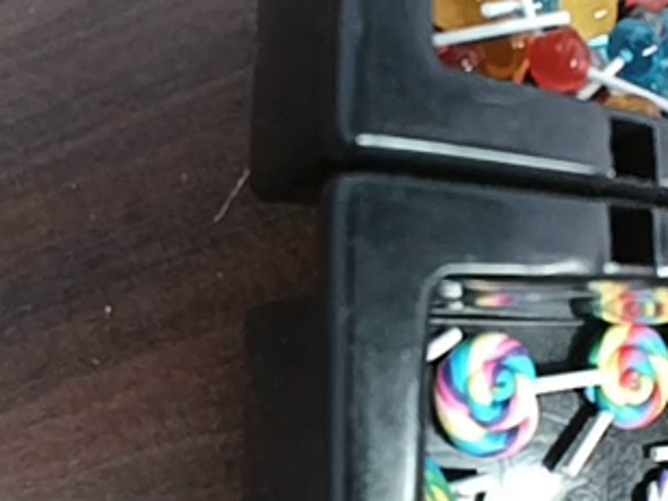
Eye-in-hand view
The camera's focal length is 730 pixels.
whats closer to the camera the point at (636, 70) or the point at (445, 278) -> point at (445, 278)
whats closer to the camera the point at (623, 443) or the point at (510, 252) -> point at (510, 252)
whats closer to the camera the point at (610, 168) or the point at (480, 3) -> point at (610, 168)
What's the z-distance of the point at (196, 452) from the camera, in mm? Digits only. -> 187
How far is the point at (623, 443) located from the point at (610, 168), in mm? Digits only. -> 115
Measure how far the point at (636, 70) and the point at (480, 3) are from each other. Give it in mm. Digits only. -> 46
